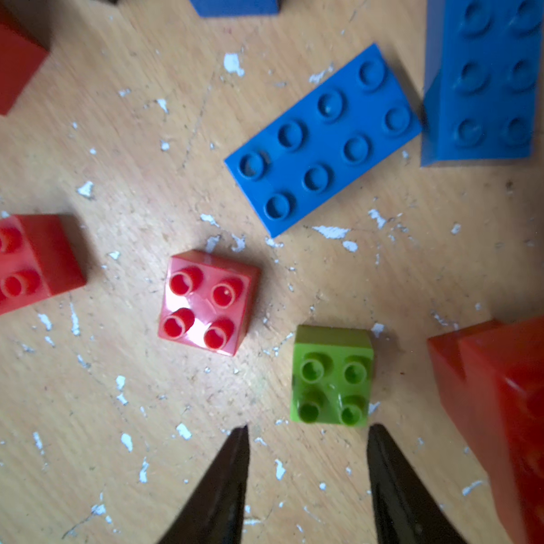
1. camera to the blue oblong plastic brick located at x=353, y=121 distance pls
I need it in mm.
104 millimetres.
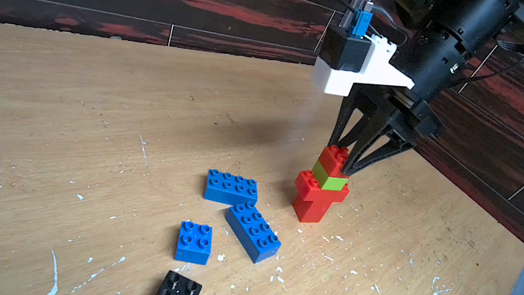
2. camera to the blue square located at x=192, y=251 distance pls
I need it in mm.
272 millimetres.
